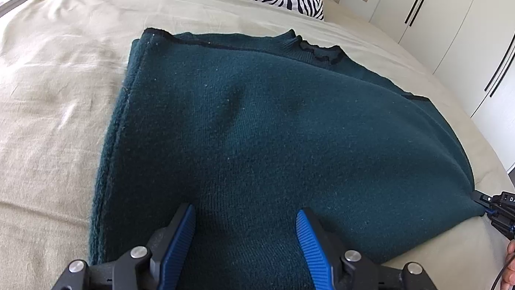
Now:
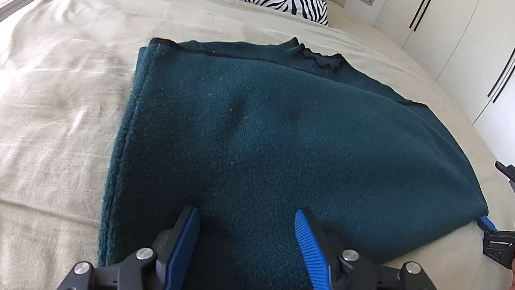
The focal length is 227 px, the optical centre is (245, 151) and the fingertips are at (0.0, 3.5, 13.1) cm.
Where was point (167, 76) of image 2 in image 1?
[161, 67]
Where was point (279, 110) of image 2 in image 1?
[278, 101]
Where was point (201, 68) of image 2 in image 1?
[196, 58]
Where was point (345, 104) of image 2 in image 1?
[347, 95]
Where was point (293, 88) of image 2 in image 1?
[292, 78]
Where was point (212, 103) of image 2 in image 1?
[208, 94]
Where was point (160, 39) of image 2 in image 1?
[154, 29]
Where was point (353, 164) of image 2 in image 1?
[357, 156]
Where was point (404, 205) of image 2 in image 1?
[410, 198]
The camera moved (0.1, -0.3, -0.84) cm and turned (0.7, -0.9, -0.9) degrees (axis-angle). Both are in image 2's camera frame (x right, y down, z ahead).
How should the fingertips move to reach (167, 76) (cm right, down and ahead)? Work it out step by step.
In image 1: (161, 67)
Lens distortion: too large to triangulate
Depth by eye: about 17.3 cm
Right of the camera: about -6.5 cm
Down from the camera: about -6.2 cm
Offset = (right, down, depth) - fingertips = (-6.5, -6.2, 17.3) - (0.0, 3.5, 13.1) = (-6.5, -9.7, 4.2) cm
Would closing now pinch that exact spot? no
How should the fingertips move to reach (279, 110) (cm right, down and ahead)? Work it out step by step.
In image 1: (278, 101)
Lens distortion: small
With the camera's turn undone = (278, 101) rotated by (-0.7, 0.9, 0.9) degrees = (282, 104)
Disparity in y = 104 - 110 = -6 px, too small to triangulate
Depth by eye: about 18.1 cm
Right of the camera = (x - centre x) * depth / focal length = (279 - 245) * 18.1 / 227 = 2.7 cm
Down from the camera = (y - centre y) * depth / focal length = (110 - 151) * 18.1 / 227 = -3.3 cm
Offset = (right, down, depth) - fingertips = (2.7, -3.3, 18.1) - (0.0, 3.5, 13.1) = (2.7, -6.8, 5.0) cm
Would closing now pinch that exact spot? no
